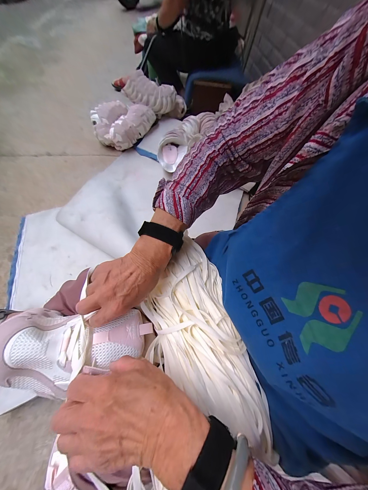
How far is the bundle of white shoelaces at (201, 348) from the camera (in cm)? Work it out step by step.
Edge pixels: (185, 233), (273, 464)
Real size ≈ 39.0 cm
Size in the image = √((273 - 185)² + (464 - 233)²) = 247 px
Focal length ≈ 180 px
Distance = focal length · real size / size in the image = 180 · 39.0 / 247 = 28.4 cm
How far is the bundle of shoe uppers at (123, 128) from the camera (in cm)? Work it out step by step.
Edge pixels: (90, 117), (156, 117)
Real size ≈ 42.1 cm
Size in the image = 156 - 90 = 66 px
Distance = focal length · real size / size in the image = 180 · 42.1 / 66 = 114.8 cm
